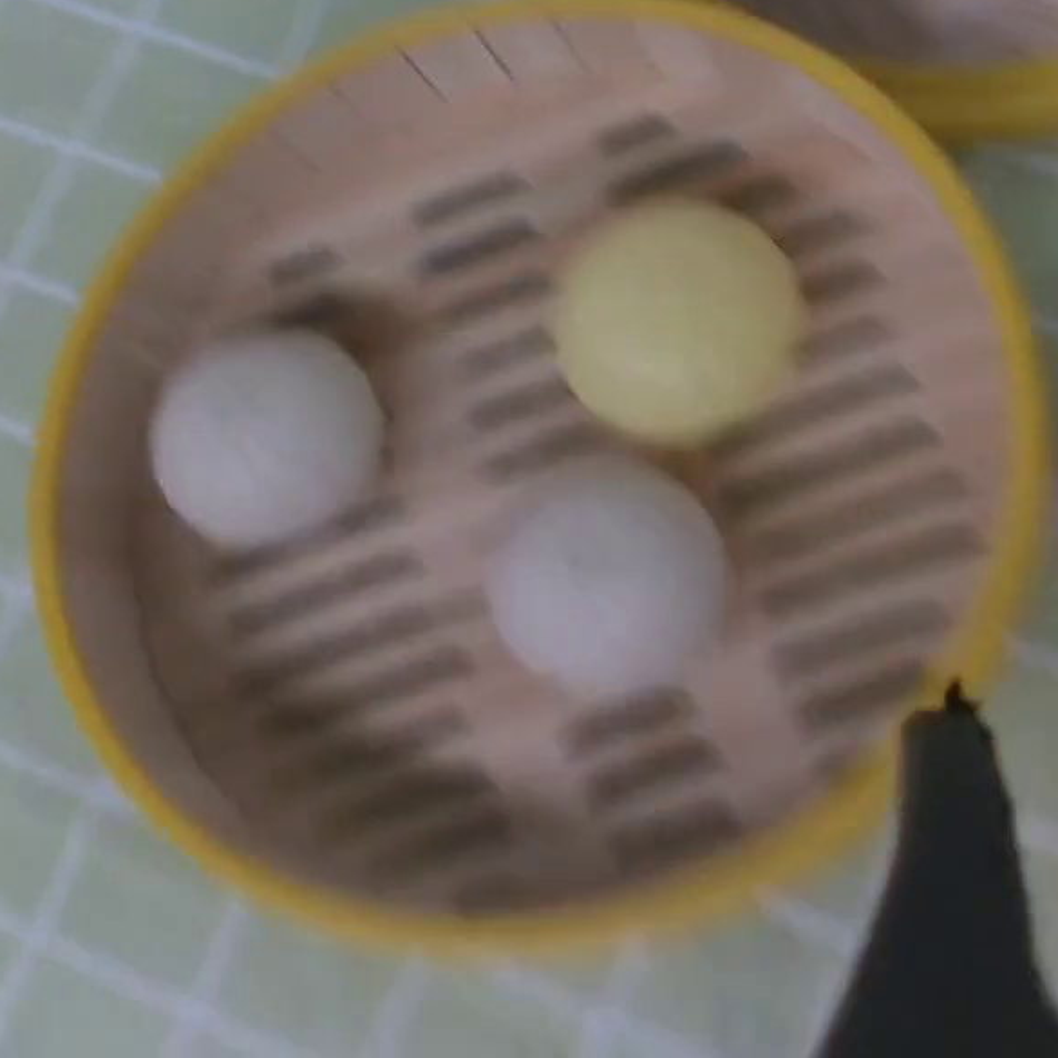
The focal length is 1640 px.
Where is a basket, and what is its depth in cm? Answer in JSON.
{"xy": [465, 816], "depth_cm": 38.1}
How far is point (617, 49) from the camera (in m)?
0.398
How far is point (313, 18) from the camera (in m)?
0.448
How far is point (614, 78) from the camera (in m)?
0.410
